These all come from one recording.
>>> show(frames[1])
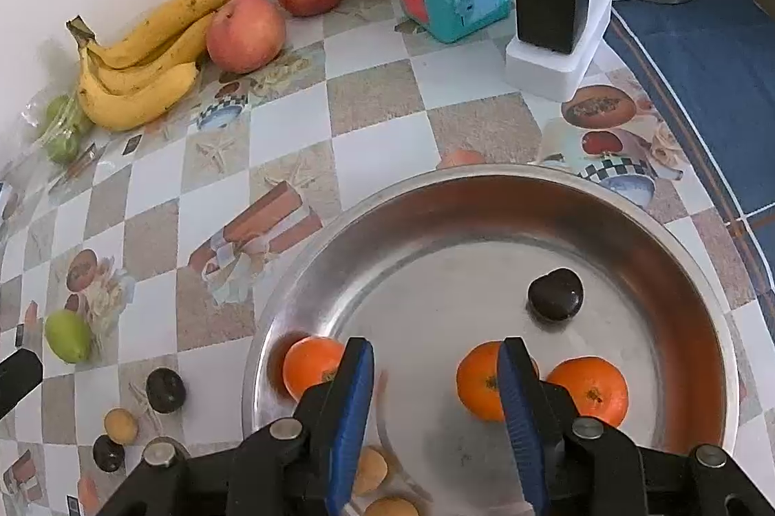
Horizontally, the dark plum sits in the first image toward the right.
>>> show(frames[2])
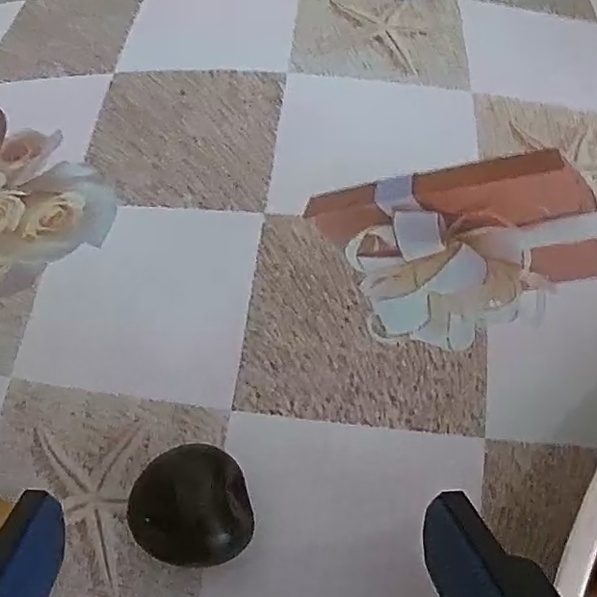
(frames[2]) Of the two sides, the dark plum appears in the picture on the left.
